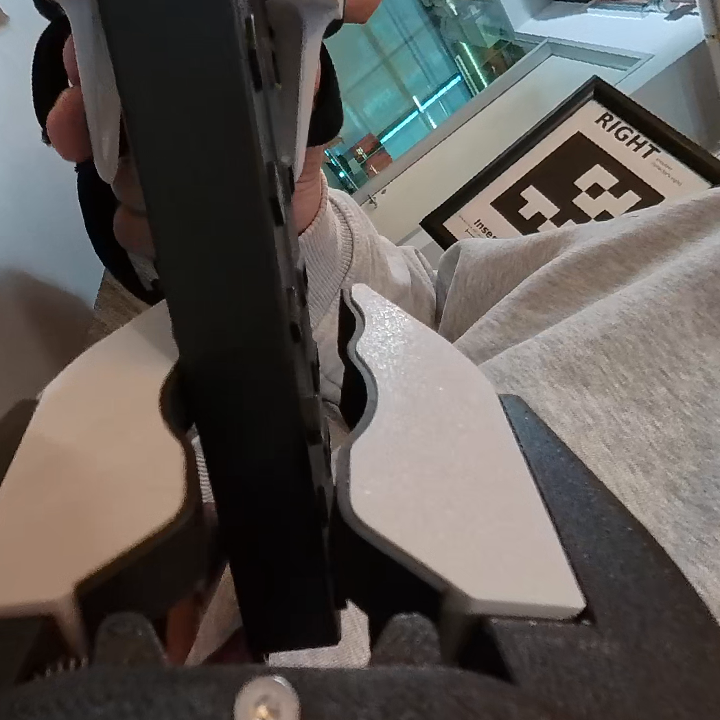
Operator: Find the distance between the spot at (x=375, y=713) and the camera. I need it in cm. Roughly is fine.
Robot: Its depth is about 5 centimeters.
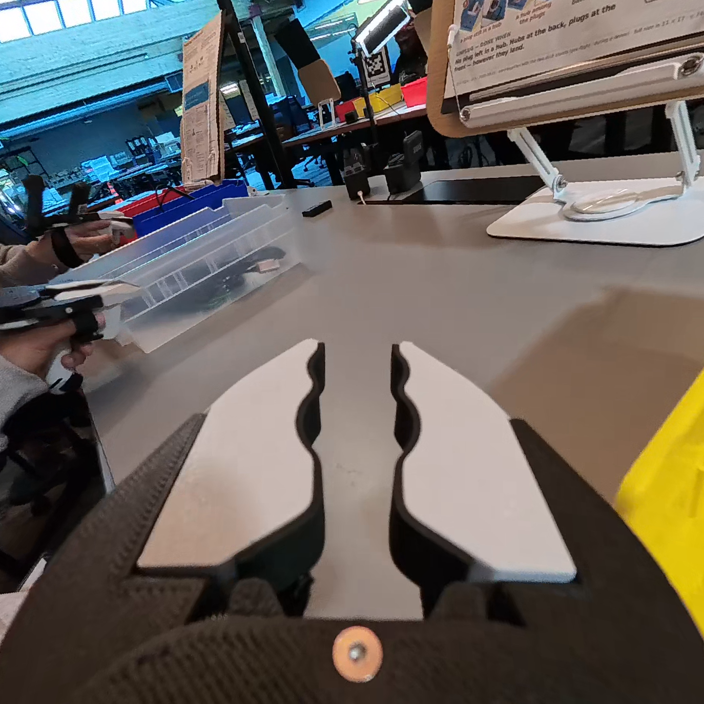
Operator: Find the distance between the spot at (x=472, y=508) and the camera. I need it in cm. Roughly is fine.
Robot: Its depth is about 7 centimeters.
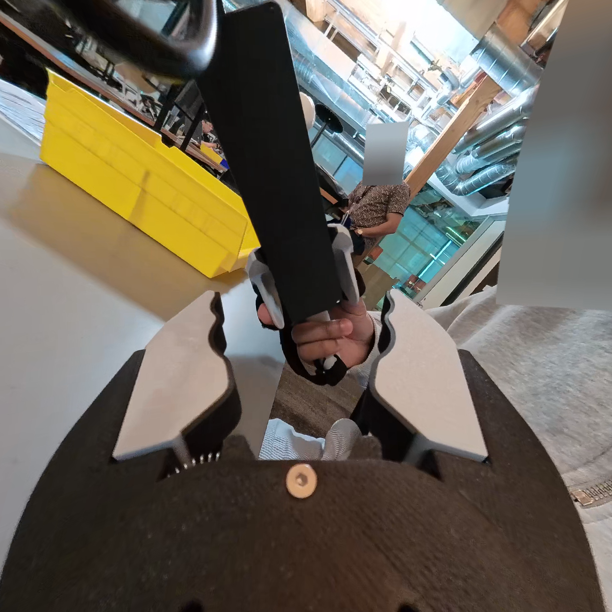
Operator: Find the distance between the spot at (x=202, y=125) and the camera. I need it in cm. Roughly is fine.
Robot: Its depth is about 345 centimeters.
